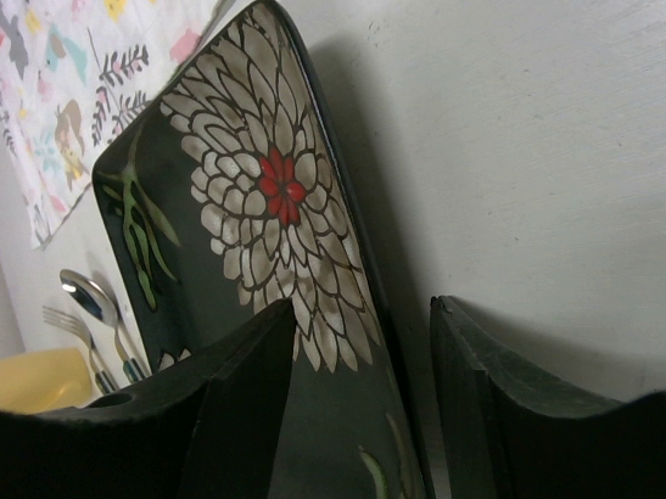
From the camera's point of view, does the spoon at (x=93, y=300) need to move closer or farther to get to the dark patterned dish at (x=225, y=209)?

closer

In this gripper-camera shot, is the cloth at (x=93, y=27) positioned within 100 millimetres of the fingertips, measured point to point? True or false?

false

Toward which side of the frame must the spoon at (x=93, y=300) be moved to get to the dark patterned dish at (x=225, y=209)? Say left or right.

right

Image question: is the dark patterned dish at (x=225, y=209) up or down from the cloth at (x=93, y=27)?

down

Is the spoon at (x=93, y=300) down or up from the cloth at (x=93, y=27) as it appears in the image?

down

